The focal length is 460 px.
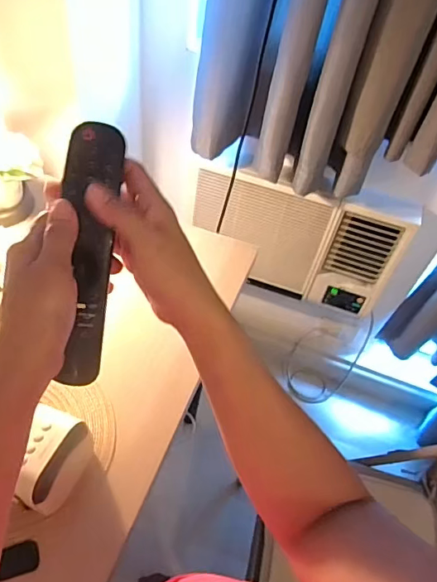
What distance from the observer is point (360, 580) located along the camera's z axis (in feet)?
0.932

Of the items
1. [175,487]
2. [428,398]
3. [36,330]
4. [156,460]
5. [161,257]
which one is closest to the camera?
[36,330]

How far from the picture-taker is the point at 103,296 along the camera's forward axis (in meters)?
0.331

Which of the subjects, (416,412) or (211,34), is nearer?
(211,34)

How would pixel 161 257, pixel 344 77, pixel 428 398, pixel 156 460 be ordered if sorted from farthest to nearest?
pixel 428 398, pixel 344 77, pixel 156 460, pixel 161 257

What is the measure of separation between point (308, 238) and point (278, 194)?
13.8 centimetres

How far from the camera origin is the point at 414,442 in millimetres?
1361

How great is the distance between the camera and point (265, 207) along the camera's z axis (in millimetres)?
1138

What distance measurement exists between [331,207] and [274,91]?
297 mm

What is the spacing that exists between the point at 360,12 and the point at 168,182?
0.578m

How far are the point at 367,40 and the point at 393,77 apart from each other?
0.078 m

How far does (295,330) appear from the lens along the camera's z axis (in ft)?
4.827

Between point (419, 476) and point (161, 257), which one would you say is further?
point (419, 476)

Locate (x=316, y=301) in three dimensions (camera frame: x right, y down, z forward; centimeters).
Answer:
(26.4, 3.2, 128.1)

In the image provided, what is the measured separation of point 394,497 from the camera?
2.946ft

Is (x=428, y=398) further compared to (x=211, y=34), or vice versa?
(x=428, y=398)

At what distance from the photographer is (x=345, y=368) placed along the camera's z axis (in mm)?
1460

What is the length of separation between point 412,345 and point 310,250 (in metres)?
0.454

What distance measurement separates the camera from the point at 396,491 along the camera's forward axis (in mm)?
908

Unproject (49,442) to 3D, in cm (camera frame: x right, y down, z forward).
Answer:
(-20.0, 17.9, 52.3)

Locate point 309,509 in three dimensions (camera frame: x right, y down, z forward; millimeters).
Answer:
(72, 171, 353)

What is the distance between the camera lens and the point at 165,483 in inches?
44.92

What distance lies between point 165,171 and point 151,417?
0.759 metres
